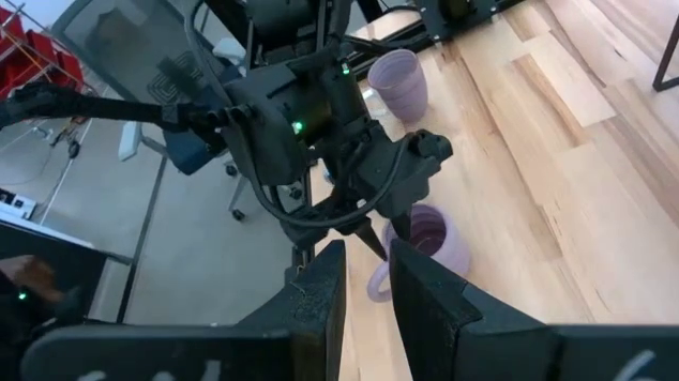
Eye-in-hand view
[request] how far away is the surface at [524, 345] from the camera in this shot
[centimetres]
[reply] 4.3 centimetres
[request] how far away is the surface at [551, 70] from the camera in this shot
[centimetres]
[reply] 53.9 centimetres
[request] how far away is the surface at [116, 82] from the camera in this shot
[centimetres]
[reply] 159.1 centimetres
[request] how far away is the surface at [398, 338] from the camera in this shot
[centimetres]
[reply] 44.8 centimetres
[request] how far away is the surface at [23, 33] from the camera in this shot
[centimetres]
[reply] 359.7 centimetres
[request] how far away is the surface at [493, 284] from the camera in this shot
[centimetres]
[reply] 42.8 centimetres
